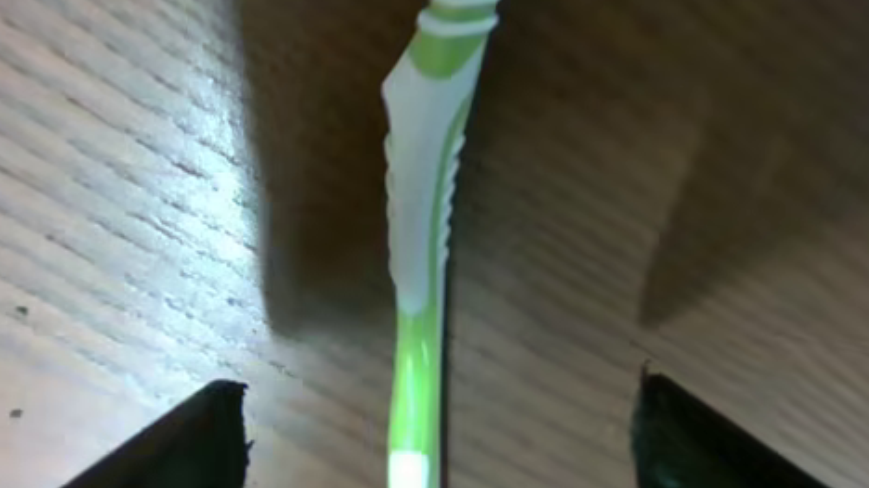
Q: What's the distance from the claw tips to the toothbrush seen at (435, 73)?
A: approx. 5.3 cm
